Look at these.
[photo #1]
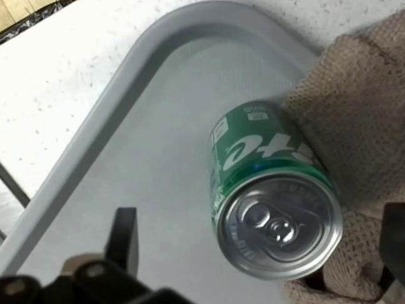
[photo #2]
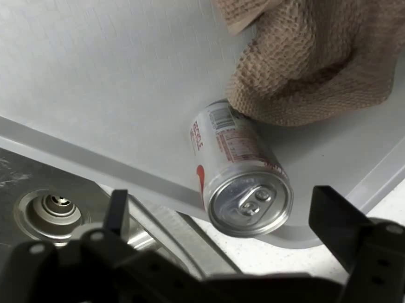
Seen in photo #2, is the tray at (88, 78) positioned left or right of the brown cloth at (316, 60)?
Left
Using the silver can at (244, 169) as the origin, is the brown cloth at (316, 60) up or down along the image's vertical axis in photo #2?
Up
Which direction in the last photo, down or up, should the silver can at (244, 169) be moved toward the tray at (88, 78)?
Up
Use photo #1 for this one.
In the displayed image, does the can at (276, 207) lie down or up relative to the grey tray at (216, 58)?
Down
